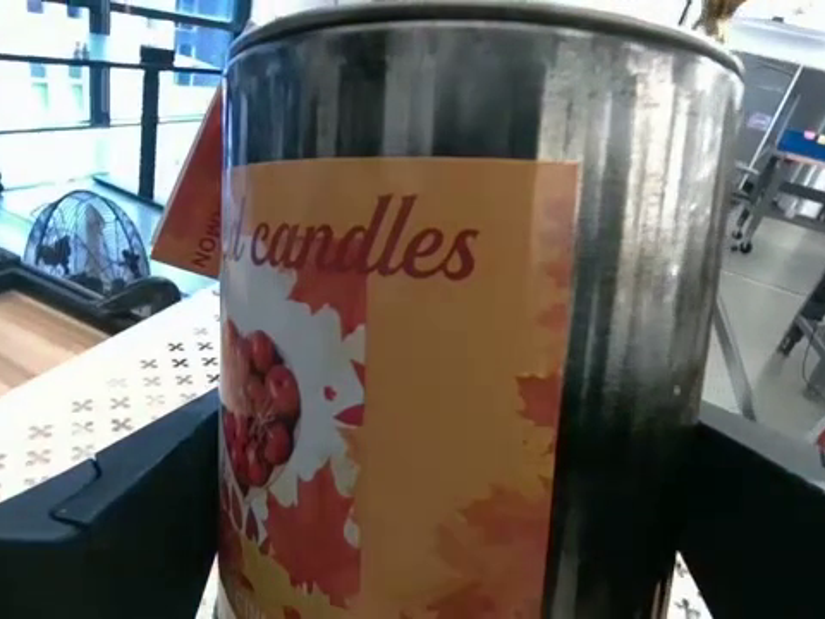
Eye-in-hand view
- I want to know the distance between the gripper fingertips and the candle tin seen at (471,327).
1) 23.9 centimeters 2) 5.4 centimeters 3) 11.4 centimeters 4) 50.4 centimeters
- 2
